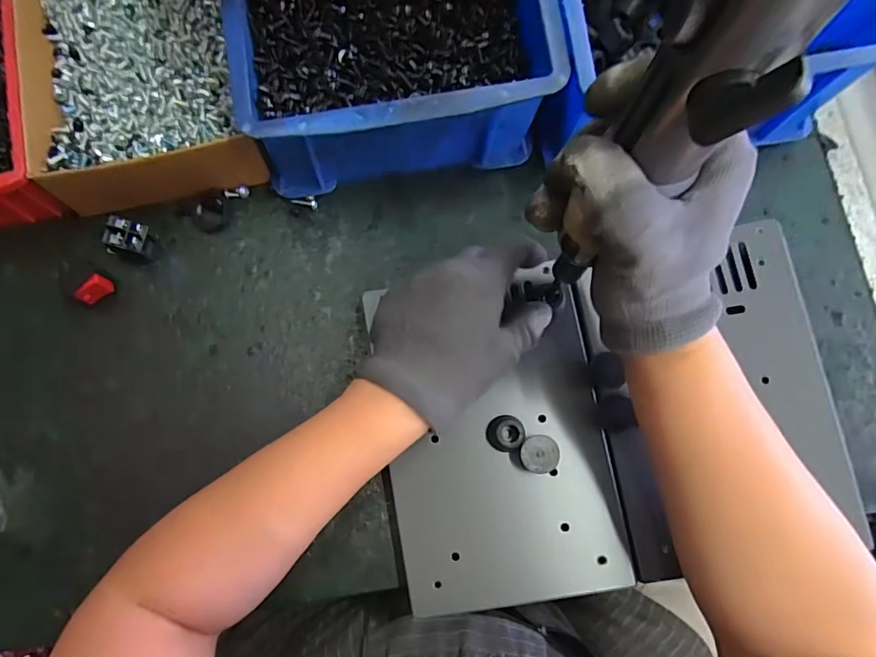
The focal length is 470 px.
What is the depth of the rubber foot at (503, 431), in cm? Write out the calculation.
Edge pixels: (485, 434), (525, 434)
Real size ≈ 2.7 cm
Size in pixels = 525 − 485 = 40 px
Depth = focal length × real size ÷ size in pixels = 470 × 2.7 ÷ 40 = 31.7 cm
